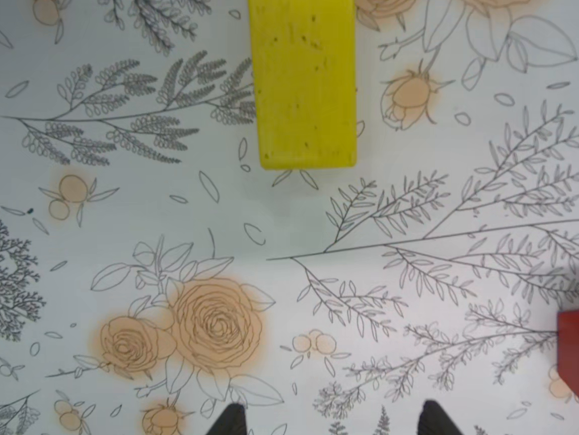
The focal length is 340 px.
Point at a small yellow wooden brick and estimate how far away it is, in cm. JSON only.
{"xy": [302, 45], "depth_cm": 9.5}
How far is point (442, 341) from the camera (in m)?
0.146
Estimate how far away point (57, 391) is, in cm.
16.1
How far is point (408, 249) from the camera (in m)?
0.137
